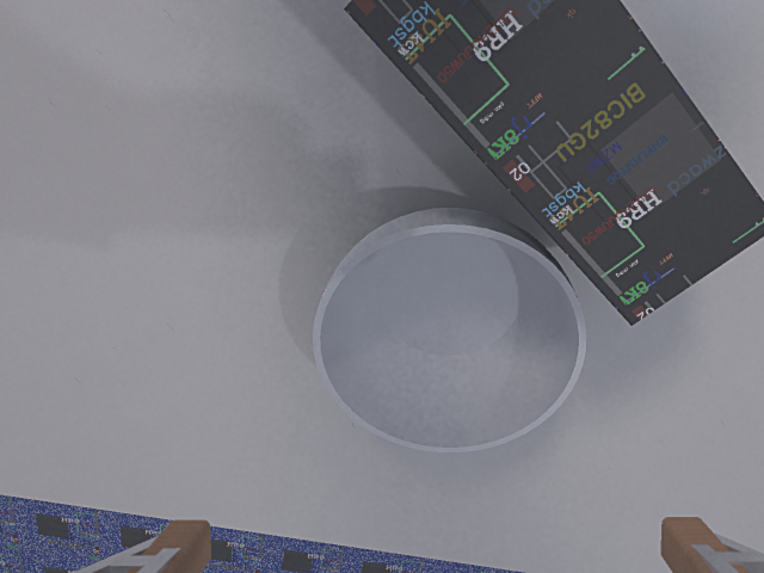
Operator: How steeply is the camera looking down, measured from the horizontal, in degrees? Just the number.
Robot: 61
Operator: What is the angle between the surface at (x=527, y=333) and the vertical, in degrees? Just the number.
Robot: 40
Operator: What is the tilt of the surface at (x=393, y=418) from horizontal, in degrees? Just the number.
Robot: 85
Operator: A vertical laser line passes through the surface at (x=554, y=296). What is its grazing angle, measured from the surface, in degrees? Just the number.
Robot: 25
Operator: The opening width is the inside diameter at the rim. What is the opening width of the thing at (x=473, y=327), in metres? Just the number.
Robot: 0.11
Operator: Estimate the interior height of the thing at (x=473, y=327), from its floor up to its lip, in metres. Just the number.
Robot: 0.05
